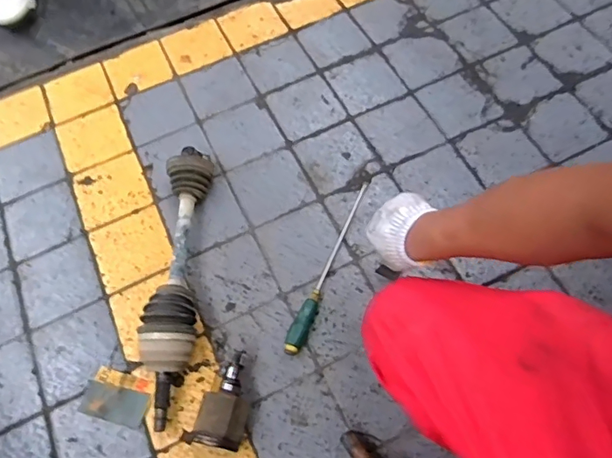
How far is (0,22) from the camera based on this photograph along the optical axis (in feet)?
4.209

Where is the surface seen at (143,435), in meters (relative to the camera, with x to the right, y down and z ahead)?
(-0.276, 0.352, 0.843)

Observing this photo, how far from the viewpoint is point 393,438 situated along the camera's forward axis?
2.674 ft

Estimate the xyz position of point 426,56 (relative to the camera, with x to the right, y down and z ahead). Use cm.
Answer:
(28.3, -40.7, 116.5)

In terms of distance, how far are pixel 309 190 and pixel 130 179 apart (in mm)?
387

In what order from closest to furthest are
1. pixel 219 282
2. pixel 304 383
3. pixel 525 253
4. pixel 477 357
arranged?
pixel 525 253 < pixel 477 357 < pixel 304 383 < pixel 219 282

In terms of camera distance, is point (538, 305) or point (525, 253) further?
point (538, 305)

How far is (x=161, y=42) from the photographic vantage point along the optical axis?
123.6cm

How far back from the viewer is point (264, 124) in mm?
1108

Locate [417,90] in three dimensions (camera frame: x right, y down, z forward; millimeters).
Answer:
(254, -315, 1125)

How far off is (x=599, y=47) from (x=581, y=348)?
2.973ft

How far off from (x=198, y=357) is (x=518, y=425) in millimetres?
572

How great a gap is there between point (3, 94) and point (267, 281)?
2.693ft

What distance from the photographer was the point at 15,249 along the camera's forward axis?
39.57 inches

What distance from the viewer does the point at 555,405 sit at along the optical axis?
1.600 ft

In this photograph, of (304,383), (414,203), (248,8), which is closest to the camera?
(414,203)

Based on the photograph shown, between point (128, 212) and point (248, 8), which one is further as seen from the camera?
point (248, 8)

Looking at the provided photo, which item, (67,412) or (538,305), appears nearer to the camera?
(538,305)

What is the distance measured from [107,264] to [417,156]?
671 mm

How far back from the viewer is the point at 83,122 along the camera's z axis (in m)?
1.140

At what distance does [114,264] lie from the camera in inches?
38.53

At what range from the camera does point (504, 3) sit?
3.975 feet

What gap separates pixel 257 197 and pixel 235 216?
0.061 m
